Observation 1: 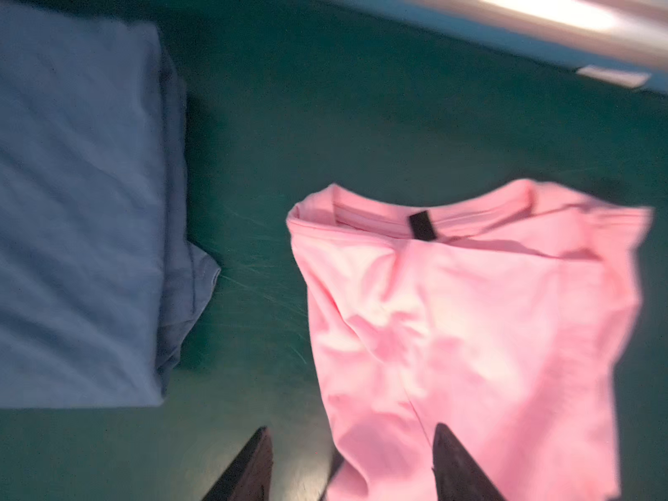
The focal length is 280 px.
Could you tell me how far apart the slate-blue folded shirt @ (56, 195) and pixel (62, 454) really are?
approx. 7.4 inches
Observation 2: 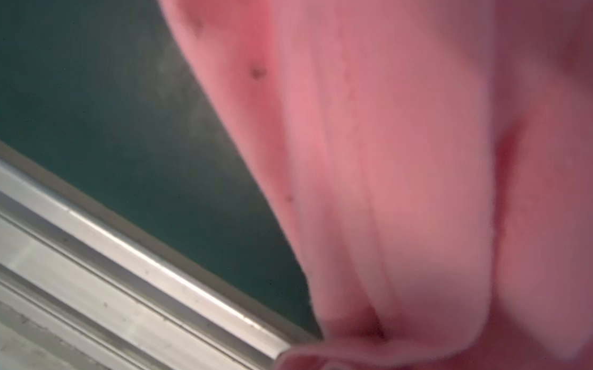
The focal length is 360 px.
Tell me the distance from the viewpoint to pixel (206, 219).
approx. 3.8 inches
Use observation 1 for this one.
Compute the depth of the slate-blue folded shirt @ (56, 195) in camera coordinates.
approx. 6.8 inches
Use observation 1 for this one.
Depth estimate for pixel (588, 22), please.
approx. 7.3 inches
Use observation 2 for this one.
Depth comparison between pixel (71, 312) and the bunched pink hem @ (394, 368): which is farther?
pixel (71, 312)
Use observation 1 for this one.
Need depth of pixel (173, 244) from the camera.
approx. 8.0 inches
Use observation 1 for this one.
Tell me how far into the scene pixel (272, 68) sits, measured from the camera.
approx. 8.9 inches
